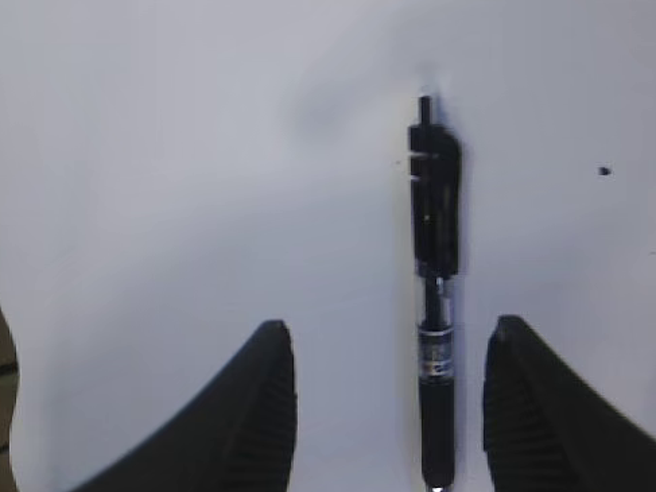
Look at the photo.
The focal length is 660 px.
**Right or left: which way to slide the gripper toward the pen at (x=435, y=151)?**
Right.

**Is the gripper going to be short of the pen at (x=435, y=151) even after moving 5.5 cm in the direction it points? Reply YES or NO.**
YES.

